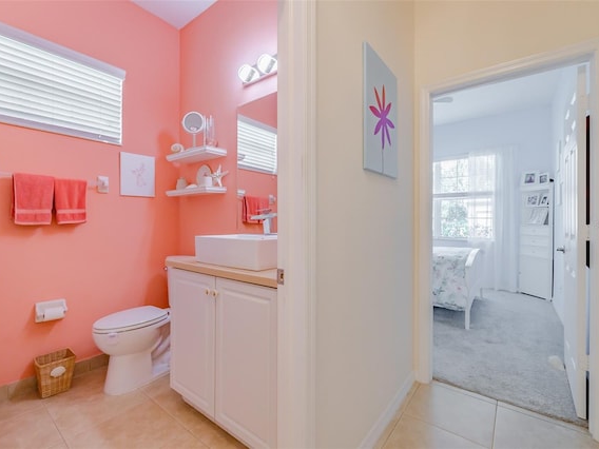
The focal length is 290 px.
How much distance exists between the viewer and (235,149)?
2289mm

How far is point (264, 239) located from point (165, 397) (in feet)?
4.30

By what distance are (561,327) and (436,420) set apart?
7.78 feet

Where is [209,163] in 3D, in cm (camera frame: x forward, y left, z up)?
(249, 79, 53)

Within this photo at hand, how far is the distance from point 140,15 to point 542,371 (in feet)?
14.0

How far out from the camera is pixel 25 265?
185cm

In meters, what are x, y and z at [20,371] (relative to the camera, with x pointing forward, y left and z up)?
(1.82, 1.81, -0.95)

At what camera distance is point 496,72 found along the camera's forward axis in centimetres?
171

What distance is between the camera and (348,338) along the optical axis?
1.24m

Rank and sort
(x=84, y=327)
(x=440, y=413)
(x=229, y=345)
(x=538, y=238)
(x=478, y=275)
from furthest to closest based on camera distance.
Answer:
1. (x=538, y=238)
2. (x=478, y=275)
3. (x=84, y=327)
4. (x=440, y=413)
5. (x=229, y=345)

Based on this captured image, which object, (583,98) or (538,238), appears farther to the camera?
(538,238)

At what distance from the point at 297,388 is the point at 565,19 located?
2248 mm

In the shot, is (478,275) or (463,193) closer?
(478,275)

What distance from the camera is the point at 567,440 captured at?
1.48 meters

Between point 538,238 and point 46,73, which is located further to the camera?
point 538,238

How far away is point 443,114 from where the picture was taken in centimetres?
470

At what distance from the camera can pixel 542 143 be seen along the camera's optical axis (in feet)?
14.5

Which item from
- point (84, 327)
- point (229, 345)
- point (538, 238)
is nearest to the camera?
point (229, 345)

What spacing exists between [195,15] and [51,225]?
2.15 m

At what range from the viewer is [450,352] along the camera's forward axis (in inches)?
94.6

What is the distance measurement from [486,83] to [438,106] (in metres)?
2.95

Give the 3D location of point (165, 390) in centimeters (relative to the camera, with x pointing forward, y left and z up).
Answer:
(188, 89, -110)

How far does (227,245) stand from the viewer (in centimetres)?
146
